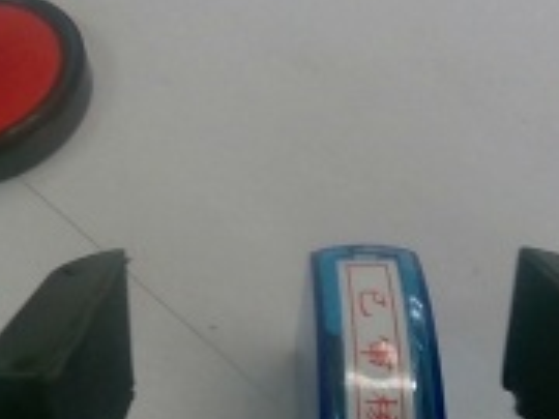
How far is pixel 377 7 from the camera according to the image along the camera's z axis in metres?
0.229

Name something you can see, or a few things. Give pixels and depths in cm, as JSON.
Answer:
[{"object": "blue stamp", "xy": [374, 408], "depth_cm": 9.9}]

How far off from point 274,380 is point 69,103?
9.9 centimetres

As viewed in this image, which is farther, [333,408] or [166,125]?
[166,125]

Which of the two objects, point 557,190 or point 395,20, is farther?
point 395,20

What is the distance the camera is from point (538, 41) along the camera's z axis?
0.220 metres

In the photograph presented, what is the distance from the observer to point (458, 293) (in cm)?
17.3

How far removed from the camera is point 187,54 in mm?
219

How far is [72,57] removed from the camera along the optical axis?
0.661ft

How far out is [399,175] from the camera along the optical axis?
7.60 inches

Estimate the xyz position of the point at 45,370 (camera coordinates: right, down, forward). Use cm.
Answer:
(-2.3, 1.6, 6.6)

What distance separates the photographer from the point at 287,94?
209 mm

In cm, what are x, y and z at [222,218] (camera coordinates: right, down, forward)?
(-1.6, 0.3, 18.6)

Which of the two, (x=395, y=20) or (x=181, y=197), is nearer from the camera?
(x=181, y=197)

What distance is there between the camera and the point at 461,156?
0.196 metres

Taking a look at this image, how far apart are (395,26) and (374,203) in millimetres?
69

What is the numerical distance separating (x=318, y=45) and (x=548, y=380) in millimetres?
153

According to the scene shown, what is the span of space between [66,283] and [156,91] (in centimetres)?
13.1
